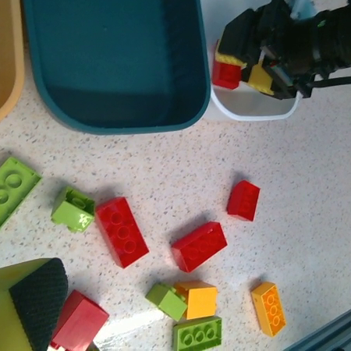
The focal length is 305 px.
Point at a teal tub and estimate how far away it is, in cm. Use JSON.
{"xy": [111, 47], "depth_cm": 32.5}
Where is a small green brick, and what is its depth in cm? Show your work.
Pixel: (166, 300)
Opposite edges: (151, 287), (184, 312)
Size in pixels = √((184 − 151)² + (312 − 287)²) = 41 px
Real size ≈ 4.3 cm
Depth = focal length × real size ÷ size in pixels = 305 × 4.3 ÷ 41 = 32.0 cm
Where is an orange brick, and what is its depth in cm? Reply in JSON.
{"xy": [200, 300], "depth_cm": 33.5}
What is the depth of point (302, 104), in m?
0.53
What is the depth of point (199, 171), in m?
0.39
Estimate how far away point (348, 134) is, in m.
0.61
